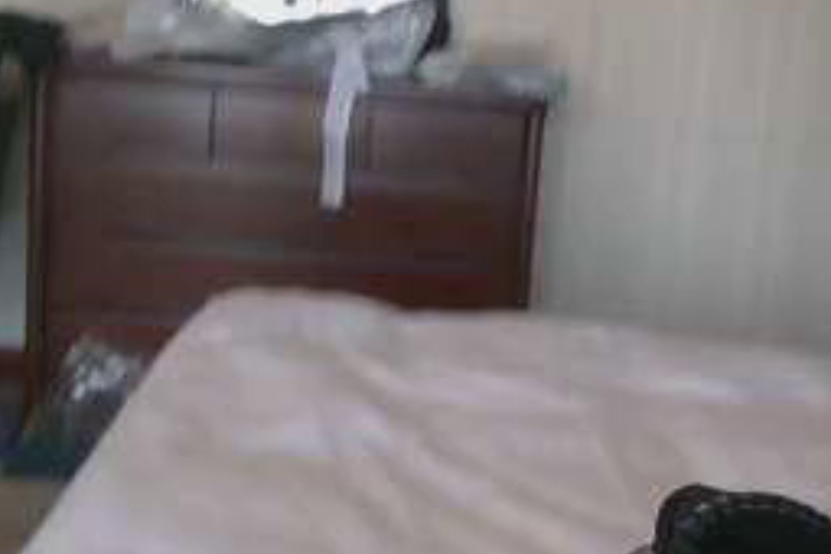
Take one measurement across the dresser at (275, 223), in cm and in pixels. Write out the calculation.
Real size ≈ 113.4 cm
Edge pixels: (38, 212), (532, 235)
Size in the image = √((532 - 38)² + (235 - 212)²) = 495 px
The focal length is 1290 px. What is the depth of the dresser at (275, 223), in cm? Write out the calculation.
Distance = focal length · real size / size in the image = 1290 · 113.4 / 495 = 295.5 cm
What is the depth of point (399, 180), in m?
2.998
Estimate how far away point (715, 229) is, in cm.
363.1
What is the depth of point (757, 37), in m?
3.556
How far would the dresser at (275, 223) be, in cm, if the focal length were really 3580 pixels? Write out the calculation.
Distance = focal length · real size / size in the image = 3580 · 113.4 / 495 = 820.1 cm
